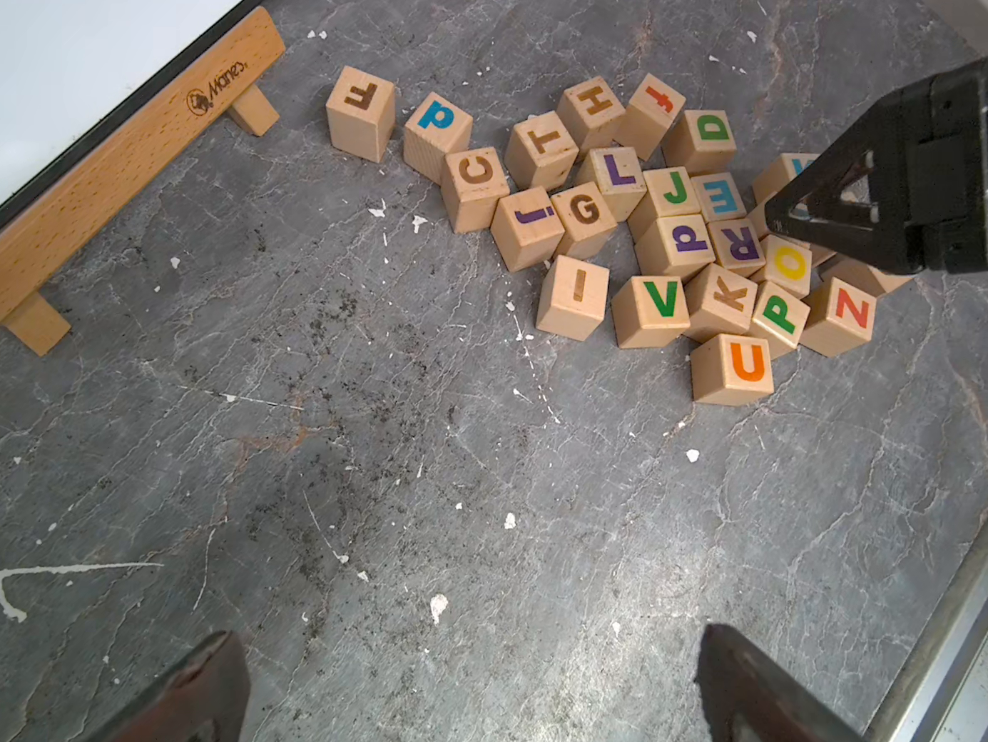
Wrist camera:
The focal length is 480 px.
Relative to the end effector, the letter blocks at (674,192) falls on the right.
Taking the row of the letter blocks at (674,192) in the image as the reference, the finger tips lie below it.
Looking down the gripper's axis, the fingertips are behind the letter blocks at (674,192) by 24.2 cm.
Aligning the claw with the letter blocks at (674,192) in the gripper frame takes 12.1 cm right and 5.8 cm up.
